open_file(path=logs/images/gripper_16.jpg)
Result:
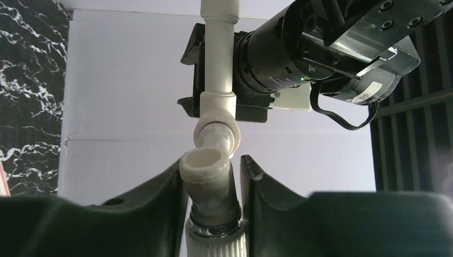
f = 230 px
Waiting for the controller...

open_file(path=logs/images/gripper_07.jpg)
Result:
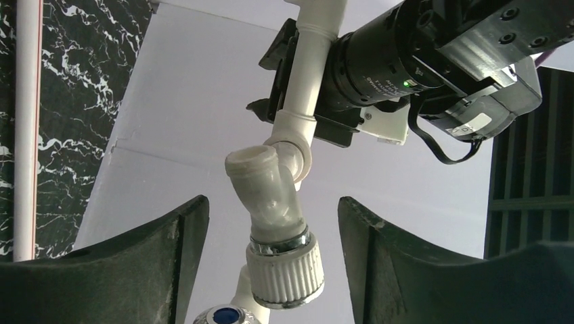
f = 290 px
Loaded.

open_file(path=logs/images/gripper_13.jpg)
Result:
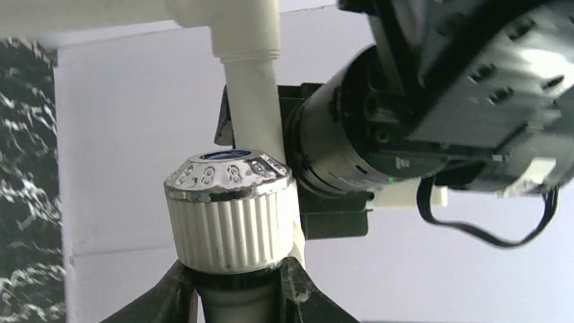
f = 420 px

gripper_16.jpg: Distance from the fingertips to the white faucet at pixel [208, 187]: 5.4cm.
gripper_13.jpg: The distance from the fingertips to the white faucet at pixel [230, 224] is 4.2cm.
